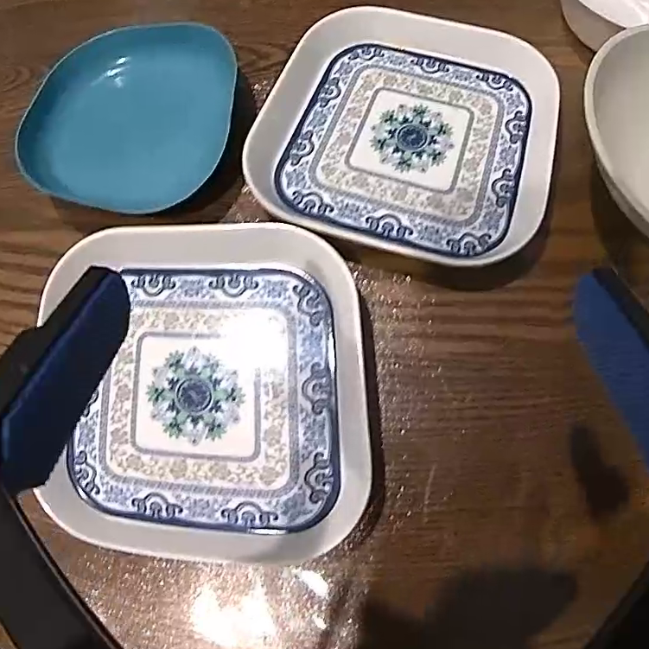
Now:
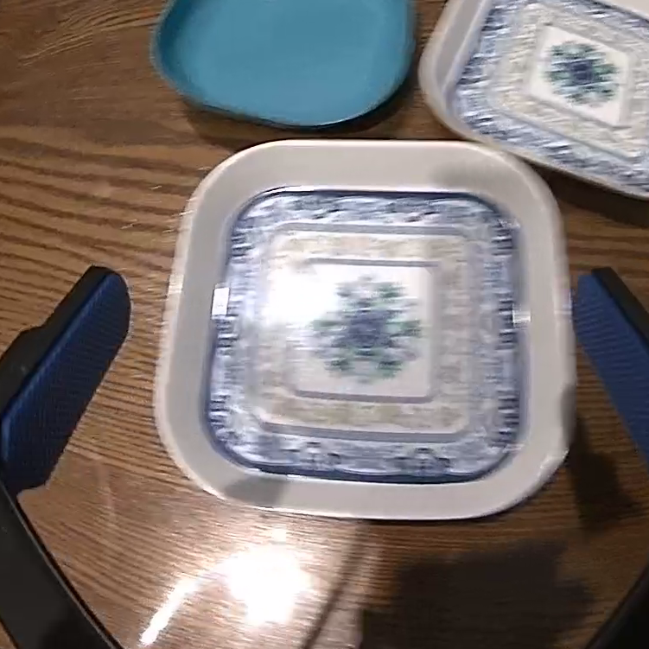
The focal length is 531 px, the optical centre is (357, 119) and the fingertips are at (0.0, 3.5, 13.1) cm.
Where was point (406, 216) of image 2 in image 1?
[229, 291]
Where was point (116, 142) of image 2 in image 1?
out of view
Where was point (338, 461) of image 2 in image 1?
[178, 510]
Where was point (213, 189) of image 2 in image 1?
[61, 273]
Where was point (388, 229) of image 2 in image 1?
[213, 304]
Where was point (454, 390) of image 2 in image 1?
[276, 450]
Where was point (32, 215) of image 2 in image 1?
out of view
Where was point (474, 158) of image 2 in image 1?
[288, 235]
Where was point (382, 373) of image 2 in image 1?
[211, 435]
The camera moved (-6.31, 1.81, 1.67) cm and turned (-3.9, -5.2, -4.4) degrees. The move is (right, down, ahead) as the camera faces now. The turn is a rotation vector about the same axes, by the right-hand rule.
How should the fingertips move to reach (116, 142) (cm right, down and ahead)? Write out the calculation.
Match in image 1: out of view, so can't triangulate
Estimated depth: about 25.5 cm
Right of the camera: about -12.5 cm
Down from the camera: about 1.2 cm
Offset = (right, down, depth) - fingertips = (-12.5, 1.2, 25.5) - (0.0, 3.5, 13.1) = (-12.5, -2.3, 12.4) cm
Between the fingers? no
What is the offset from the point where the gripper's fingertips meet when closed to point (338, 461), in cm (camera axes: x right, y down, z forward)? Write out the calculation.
Match in image 1: (178, 510)
Lens distortion: too large to triangulate
Estimated depth: about 16.6 cm
Right of the camera: about -0.7 cm
Down from the camera: about 12.6 cm
Offset = (right, down, depth) - fingertips = (-0.7, 12.6, 16.6) - (0.0, 3.5, 13.1) = (-0.7, 9.1, 3.5) cm
Between the fingers? no
